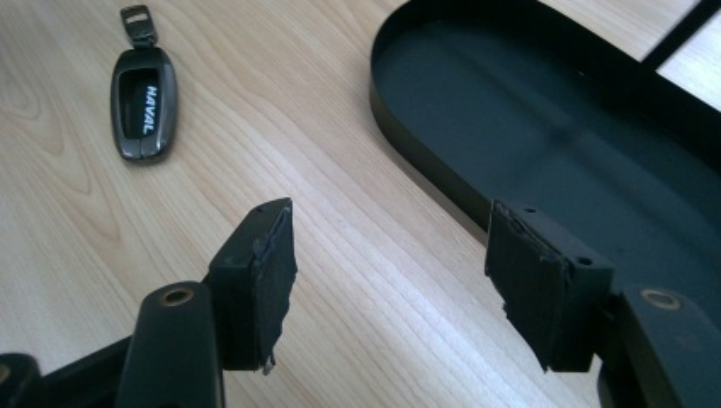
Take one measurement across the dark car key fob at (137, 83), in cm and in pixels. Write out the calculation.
True size ≈ 4.0 cm
Edge pixels: (113, 83), (175, 83)
Apparent size = 175 − 113 = 62 px
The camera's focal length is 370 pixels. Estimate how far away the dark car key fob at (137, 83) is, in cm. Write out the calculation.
Distance from the camera = focal length × true size ÷ apparent size = 370 × 4.0 ÷ 62 = 23.9 cm
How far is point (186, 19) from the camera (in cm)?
29.2
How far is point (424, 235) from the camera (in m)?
0.223
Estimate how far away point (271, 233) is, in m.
0.080
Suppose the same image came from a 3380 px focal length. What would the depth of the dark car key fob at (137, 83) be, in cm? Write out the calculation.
Distance from the camera = focal length × true size ÷ apparent size = 3380 × 4.0 ÷ 62 = 218.1 cm
